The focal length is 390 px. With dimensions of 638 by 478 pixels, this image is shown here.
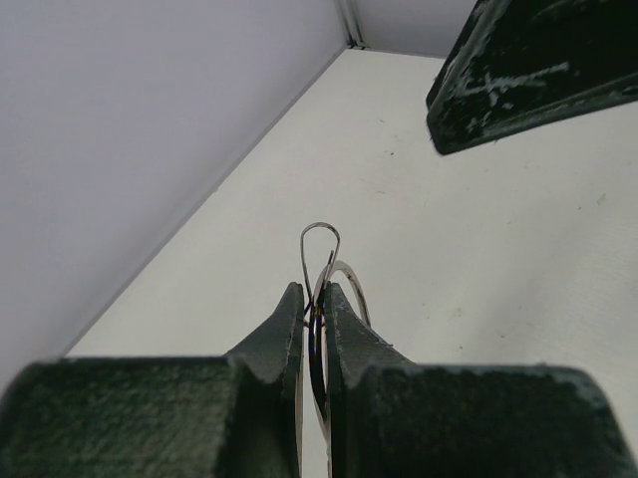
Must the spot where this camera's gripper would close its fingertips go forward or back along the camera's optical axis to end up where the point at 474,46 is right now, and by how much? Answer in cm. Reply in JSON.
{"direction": "back", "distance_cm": 5.2}

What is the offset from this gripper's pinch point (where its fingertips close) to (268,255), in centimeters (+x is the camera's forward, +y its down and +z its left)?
(42.1, 0.0, 7.4)

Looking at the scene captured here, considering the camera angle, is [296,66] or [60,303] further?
[296,66]

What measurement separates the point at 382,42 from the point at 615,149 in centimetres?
50.9

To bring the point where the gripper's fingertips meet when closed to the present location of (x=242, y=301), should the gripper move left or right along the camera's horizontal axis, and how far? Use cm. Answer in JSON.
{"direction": "left", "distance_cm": 10.6}

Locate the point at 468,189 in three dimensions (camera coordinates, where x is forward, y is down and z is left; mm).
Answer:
(509, -70, -194)

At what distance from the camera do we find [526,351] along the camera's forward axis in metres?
0.384

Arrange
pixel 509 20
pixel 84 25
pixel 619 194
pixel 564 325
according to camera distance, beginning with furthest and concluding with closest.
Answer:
pixel 84 25 → pixel 619 194 → pixel 564 325 → pixel 509 20

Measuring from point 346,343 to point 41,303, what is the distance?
0.657m

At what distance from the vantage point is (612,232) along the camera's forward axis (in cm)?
41.5

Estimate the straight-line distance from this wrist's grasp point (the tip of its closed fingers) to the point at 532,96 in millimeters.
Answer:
93

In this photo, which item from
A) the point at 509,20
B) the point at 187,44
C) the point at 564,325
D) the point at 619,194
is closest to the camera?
the point at 509,20

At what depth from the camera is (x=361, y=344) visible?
0.286 feet

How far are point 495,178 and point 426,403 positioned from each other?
0.528m

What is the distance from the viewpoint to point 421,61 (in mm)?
688

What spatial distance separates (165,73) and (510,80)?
610 millimetres

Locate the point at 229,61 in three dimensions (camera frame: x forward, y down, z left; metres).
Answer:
(0.661, -0.310, 0.153)

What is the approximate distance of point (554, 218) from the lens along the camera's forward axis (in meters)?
0.446

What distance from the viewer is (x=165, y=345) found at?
0.548 metres

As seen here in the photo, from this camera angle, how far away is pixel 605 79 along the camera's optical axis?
9.2 cm

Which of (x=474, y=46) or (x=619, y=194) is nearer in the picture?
(x=474, y=46)

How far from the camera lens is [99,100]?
540 mm

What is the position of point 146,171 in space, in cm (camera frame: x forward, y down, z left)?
(62.6, -11.5, 27.9)

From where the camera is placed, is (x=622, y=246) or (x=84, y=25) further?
(x=84, y=25)

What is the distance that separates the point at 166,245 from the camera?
26.11 inches

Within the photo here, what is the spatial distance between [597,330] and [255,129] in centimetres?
62.2

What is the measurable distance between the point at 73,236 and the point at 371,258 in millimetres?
445
